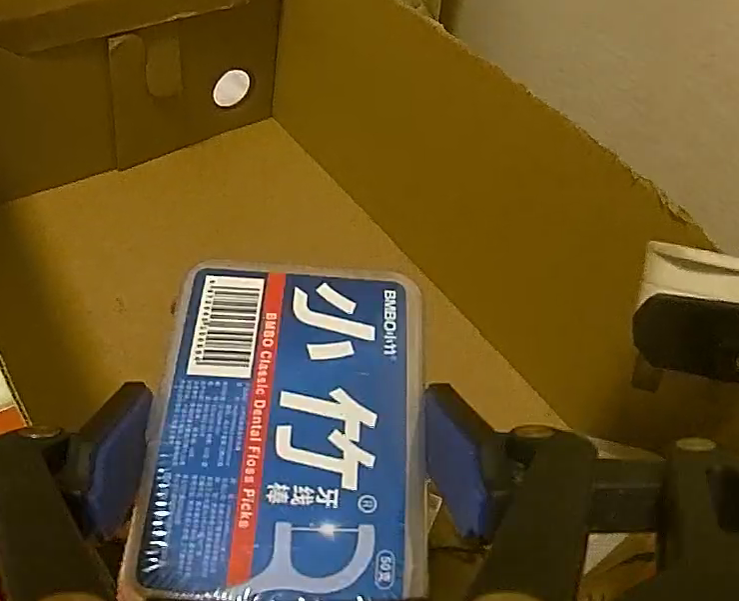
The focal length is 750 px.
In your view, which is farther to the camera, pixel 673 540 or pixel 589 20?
pixel 589 20

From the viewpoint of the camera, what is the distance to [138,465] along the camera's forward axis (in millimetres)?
127

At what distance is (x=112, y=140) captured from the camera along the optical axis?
15.40 inches

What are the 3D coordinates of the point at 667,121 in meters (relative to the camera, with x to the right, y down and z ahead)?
(0.337, -0.190, 0.769)

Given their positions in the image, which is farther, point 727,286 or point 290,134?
point 290,134

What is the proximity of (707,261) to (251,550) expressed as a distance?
13.4 cm

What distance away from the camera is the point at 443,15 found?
95.3cm

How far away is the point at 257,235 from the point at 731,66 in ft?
1.833

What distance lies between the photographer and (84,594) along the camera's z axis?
64 mm

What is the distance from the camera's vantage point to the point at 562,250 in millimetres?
305

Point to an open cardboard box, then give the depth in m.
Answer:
[408, 142], 0.363 m

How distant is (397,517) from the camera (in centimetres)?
13.2

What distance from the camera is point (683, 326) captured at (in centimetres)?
17.5

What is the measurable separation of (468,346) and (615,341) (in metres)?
0.089

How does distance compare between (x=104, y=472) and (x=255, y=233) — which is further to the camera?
(x=255, y=233)

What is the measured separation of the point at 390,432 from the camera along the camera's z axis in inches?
5.58

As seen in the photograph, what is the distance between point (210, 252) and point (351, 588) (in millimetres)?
283

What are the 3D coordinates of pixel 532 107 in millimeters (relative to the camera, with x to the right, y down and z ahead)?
(66, -76, 287)
